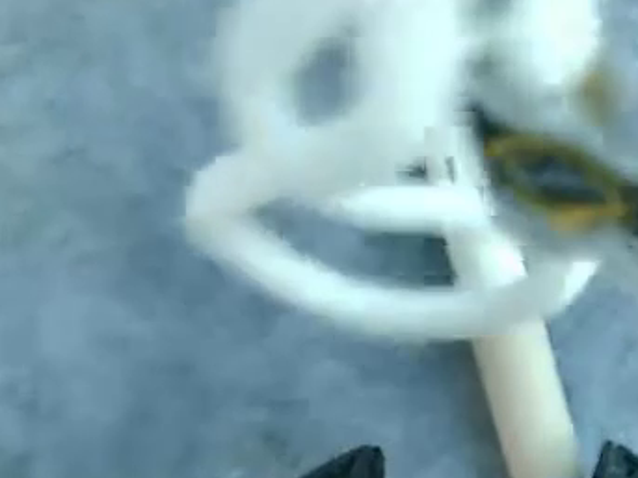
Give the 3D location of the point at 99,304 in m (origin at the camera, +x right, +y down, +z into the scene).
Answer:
(-0.034, 0.010, 0.138)

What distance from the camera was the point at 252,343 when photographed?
0.135 m

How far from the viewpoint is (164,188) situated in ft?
0.461

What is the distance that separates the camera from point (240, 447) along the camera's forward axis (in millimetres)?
132

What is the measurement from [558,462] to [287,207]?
5.9 cm

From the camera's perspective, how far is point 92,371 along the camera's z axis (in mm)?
137

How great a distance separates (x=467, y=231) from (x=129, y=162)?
0.182ft

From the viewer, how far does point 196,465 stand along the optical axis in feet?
0.433

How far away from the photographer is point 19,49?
0.147 m

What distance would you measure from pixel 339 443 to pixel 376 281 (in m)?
0.026

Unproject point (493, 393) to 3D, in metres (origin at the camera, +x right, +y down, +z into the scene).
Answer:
(0.027, 0.024, 0.126)

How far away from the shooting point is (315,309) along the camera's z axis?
13.4 cm

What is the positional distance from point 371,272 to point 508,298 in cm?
2.3

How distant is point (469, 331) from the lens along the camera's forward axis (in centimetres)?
12.5
